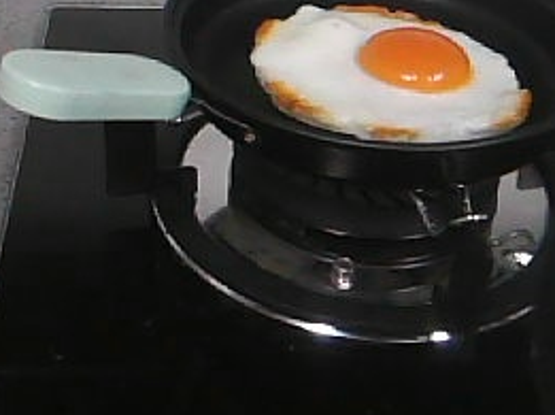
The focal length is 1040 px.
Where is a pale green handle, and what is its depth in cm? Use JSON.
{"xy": [47, 84], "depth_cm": 26.1}
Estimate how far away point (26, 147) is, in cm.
47.3
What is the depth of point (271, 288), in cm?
38.2
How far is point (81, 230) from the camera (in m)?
0.424
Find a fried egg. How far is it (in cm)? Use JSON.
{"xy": [360, 71], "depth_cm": 39.5}
